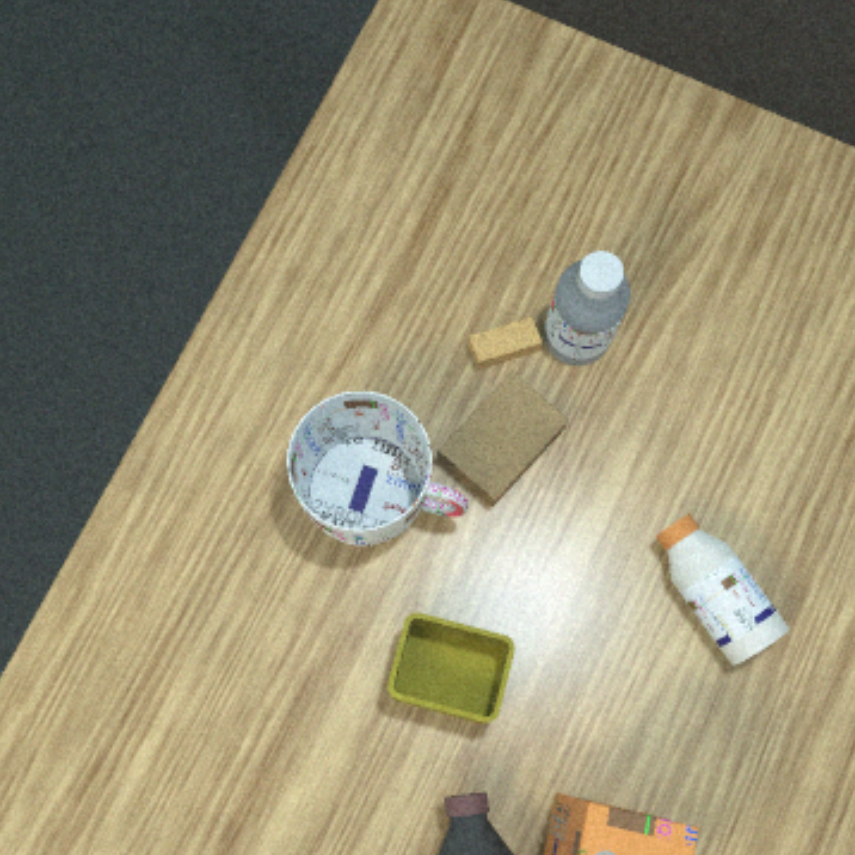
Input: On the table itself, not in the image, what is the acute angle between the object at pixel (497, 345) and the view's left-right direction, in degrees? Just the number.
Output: 18
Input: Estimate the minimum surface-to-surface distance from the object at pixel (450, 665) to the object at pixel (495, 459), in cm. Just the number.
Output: 9.7
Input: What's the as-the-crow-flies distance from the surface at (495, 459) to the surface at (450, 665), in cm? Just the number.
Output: 15.6
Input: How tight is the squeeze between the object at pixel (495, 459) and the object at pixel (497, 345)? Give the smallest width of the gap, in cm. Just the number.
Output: 1.7
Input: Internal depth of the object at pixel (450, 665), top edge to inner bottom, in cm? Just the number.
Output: 4.4
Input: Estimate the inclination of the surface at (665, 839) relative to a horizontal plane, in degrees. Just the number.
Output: 0
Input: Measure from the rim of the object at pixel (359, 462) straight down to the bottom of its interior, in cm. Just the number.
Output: 8.7
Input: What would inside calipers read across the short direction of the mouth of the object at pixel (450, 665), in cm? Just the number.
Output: 5.4
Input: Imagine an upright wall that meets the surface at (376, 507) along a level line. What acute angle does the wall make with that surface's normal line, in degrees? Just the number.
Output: 0
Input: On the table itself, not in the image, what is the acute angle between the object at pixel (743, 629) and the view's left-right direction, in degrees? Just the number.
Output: 56
